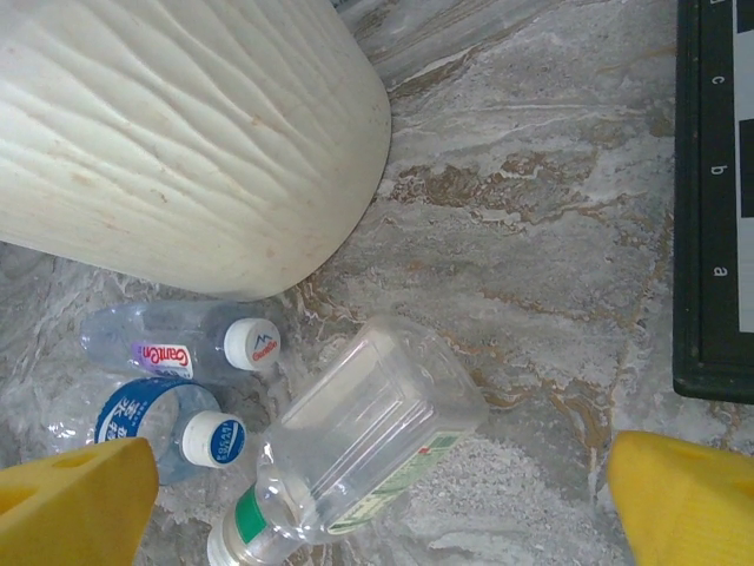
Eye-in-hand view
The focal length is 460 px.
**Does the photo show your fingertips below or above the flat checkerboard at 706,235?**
Below

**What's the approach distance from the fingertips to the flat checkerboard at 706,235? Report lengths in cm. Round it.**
Roughly 9 centimeters

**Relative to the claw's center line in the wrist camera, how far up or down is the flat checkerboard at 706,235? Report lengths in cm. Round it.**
Up: 2 centimeters

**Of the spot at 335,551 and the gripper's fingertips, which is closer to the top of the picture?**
The gripper's fingertips

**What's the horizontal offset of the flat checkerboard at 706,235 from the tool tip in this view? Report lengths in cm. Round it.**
Right: 12 centimeters

